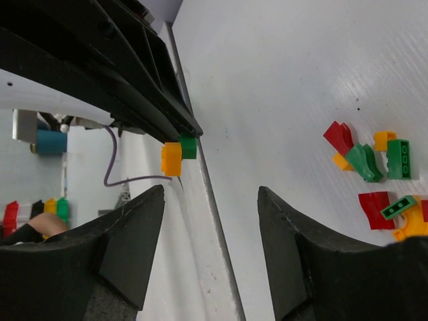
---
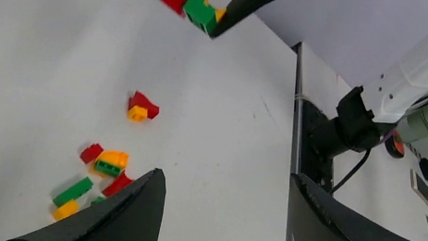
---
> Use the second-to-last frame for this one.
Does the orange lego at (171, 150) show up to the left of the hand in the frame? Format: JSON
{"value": true}
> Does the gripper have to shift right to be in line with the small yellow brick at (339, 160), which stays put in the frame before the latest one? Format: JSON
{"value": true}
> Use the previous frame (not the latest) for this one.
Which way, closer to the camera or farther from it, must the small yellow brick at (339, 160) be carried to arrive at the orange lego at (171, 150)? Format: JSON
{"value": "closer"}
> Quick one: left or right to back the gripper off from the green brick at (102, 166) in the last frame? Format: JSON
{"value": "right"}
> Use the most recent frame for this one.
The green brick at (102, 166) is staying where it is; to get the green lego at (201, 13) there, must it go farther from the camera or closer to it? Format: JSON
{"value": "farther"}
